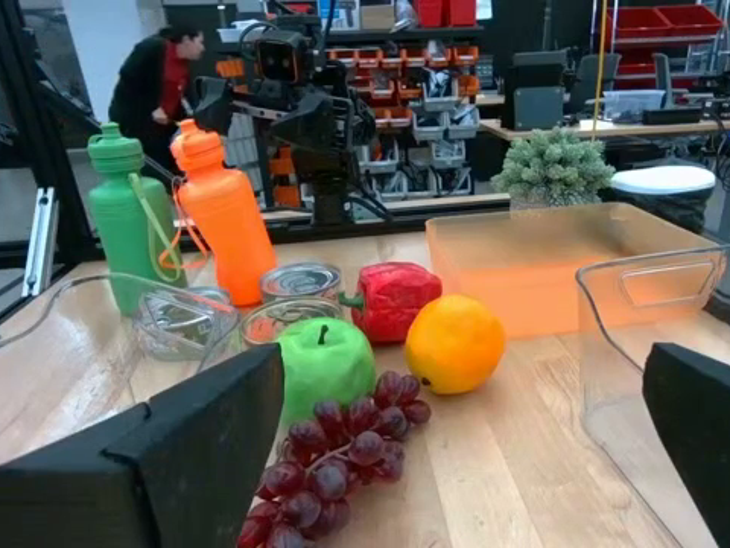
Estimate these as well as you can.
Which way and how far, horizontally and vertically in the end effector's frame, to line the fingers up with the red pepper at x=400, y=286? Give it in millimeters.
24 millimeters left; 104 millimeters down.
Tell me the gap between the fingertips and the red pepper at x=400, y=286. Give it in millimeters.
323 millimeters.
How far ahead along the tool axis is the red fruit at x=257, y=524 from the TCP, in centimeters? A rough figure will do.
9 centimeters.
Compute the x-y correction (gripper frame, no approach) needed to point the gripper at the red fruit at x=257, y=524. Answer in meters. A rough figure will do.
0.09 meters left; 0.14 meters down.
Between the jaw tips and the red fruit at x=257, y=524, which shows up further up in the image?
The jaw tips.
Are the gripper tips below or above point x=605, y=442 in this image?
Above.
